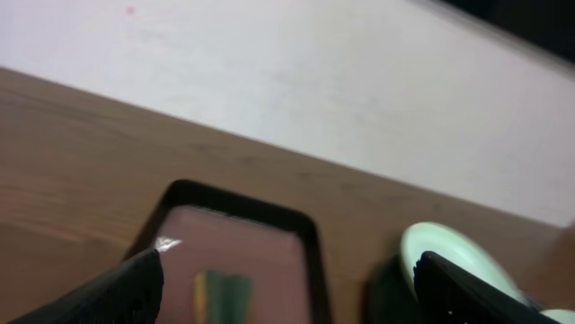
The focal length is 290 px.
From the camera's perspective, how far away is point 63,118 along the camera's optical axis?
437 millimetres

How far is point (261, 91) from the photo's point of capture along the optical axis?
573mm

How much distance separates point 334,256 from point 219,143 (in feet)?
0.980

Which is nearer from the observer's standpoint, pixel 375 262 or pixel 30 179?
pixel 30 179

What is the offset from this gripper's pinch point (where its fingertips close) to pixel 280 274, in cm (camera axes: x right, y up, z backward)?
(-1.0, -9.4, -23.7)

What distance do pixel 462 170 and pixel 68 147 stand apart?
0.810 m

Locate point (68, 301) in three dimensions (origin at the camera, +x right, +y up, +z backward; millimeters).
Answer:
(-47, -29, -61)

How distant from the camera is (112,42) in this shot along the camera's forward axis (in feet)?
1.644

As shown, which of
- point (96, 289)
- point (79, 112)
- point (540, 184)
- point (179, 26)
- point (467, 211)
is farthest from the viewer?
point (540, 184)

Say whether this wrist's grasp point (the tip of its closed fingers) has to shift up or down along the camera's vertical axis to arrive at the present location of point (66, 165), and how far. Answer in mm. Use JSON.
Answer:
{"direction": "up", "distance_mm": 30}

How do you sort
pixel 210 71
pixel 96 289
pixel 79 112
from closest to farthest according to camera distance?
pixel 96 289 → pixel 79 112 → pixel 210 71

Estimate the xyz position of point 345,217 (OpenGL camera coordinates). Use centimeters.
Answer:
(9.4, -9.3, -49.5)

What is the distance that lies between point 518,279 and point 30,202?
0.743 meters

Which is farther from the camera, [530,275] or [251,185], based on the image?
[530,275]

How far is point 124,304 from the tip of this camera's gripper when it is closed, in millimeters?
47

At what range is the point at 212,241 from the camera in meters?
0.336

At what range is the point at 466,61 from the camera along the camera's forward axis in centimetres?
59.8

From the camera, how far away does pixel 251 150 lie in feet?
1.890

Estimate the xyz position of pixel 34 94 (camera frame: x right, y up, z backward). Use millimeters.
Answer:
(-411, 108, -464)

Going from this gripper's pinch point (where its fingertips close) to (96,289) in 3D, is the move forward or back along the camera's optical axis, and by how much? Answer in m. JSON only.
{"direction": "back", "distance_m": 0.030}

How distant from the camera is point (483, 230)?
656 mm

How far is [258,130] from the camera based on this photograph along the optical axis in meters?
0.612

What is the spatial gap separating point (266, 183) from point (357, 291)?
221mm

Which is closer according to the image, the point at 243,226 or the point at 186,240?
the point at 186,240

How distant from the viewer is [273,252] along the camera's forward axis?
1.176 ft

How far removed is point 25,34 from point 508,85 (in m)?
0.934

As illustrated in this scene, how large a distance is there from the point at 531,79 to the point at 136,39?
0.810 metres
